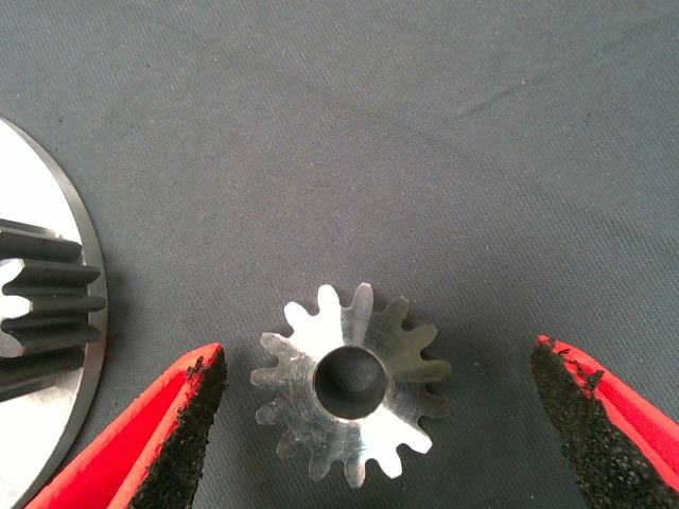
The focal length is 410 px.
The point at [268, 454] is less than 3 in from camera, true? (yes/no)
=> no
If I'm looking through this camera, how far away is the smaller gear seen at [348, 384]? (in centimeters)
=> 10.3 cm
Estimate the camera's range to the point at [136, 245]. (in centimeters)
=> 11.3 cm
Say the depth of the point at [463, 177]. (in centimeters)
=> 11.2 cm
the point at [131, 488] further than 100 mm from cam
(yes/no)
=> no
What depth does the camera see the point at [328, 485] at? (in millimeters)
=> 105 mm
